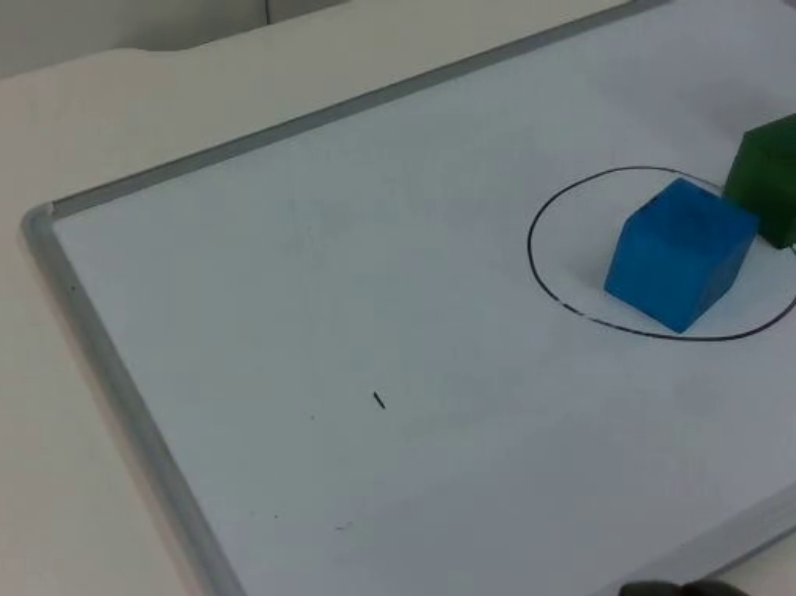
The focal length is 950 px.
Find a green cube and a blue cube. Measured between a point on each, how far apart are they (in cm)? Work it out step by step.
Green cube: at (768, 174), depth ≈ 51.2 cm
Blue cube: at (680, 256), depth ≈ 47.7 cm
Difference in the image plane ≈ 7.7 cm
Depth difference = 51.2 − 47.7 = 3.5 cm
Distance = √(difference in the image plane² + depth difference²) = √(7.7² + 3.5²) = 8.5 cm
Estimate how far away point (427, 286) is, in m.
0.540
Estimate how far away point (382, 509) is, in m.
0.446
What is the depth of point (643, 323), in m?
0.513
